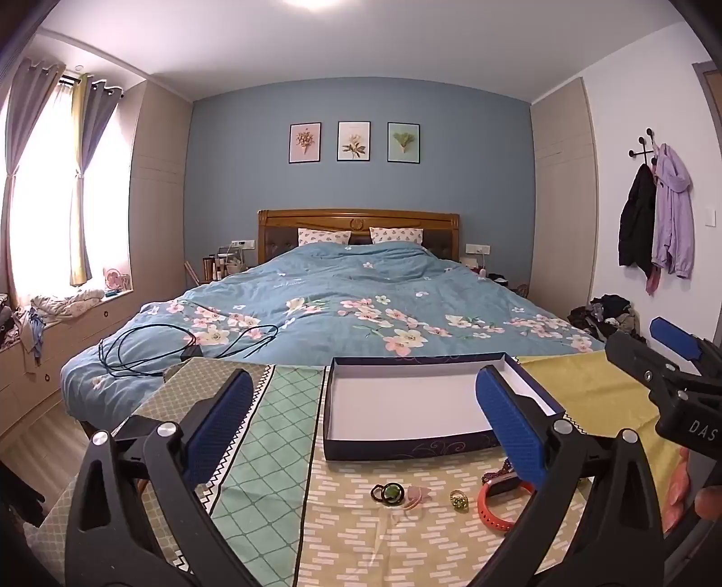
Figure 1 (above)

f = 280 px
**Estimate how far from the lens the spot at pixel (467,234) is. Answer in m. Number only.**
2.42

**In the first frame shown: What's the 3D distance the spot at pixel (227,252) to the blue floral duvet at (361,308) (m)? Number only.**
2.11

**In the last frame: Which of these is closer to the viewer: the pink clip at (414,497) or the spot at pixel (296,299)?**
pink clip at (414,497)

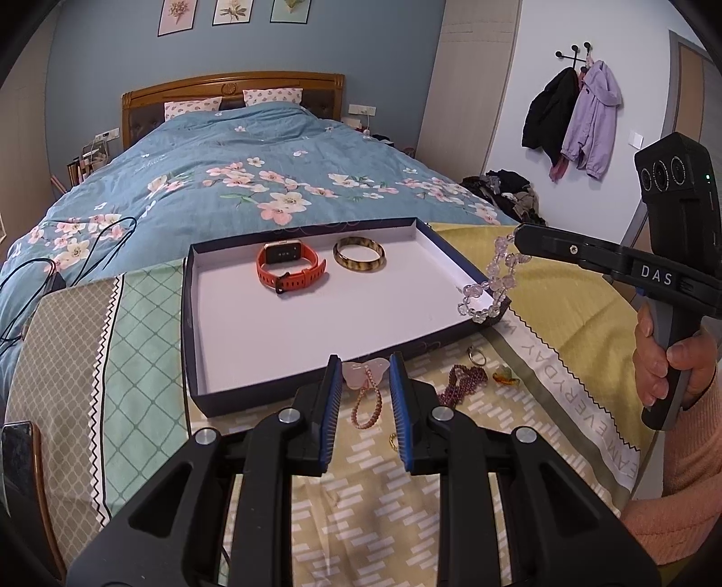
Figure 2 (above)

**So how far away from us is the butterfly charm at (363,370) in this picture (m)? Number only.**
0.13

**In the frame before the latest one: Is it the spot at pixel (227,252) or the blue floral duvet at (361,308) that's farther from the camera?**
spot at pixel (227,252)

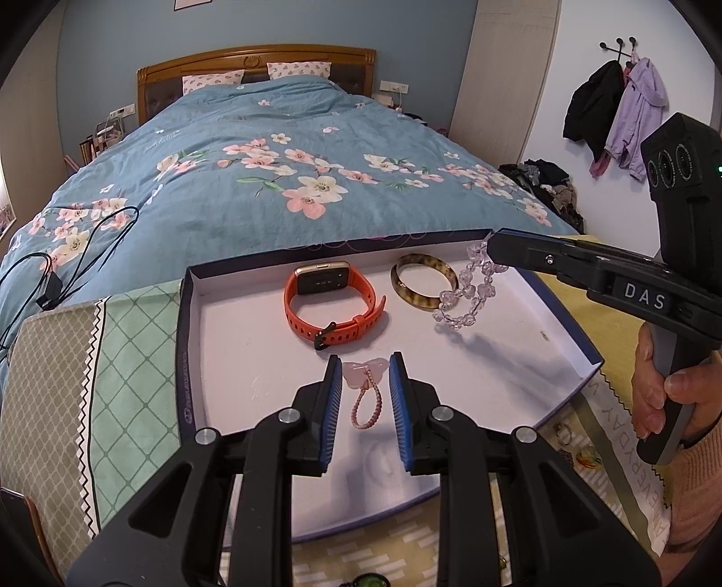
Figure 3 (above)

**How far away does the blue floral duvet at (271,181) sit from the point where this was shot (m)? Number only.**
0.44

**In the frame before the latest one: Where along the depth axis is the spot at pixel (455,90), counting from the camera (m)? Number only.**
1.82

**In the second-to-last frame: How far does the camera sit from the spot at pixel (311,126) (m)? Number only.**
1.52

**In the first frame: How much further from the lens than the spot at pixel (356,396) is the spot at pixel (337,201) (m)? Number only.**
2.01

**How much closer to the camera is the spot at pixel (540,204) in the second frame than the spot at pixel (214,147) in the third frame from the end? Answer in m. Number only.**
0.77

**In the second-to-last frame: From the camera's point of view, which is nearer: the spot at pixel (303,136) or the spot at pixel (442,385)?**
spot at pixel (442,385)

